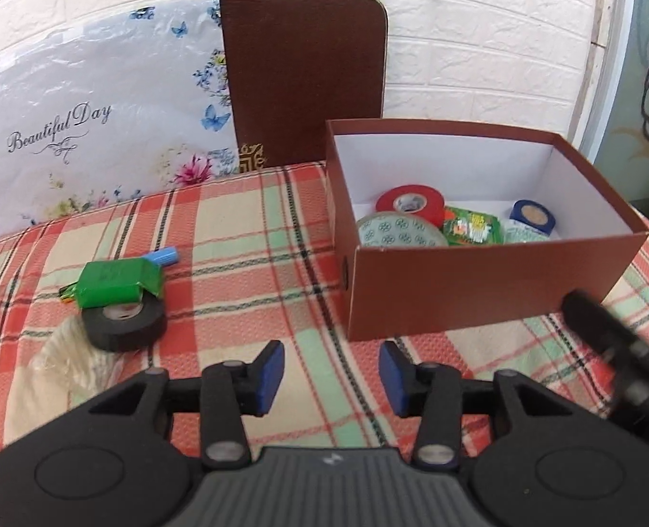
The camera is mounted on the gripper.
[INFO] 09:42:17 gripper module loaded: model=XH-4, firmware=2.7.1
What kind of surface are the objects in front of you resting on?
They are resting on a surface covered with a plaid cloth in red, cream and green.
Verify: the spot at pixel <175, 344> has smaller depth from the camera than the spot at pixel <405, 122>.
Yes
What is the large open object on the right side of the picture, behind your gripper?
It is an open brown box with a white interior.
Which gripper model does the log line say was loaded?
The log line says model XH-4 was loaded.
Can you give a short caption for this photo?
A black gripper reaches toward a plaid-covered surface with an open box holding rolls of tape and a small pile of items beside it.
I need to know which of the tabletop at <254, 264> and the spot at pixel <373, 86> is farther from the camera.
The spot at pixel <373, 86>
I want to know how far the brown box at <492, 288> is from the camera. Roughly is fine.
24 cm
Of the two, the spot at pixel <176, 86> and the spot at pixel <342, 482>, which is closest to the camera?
The spot at pixel <342, 482>
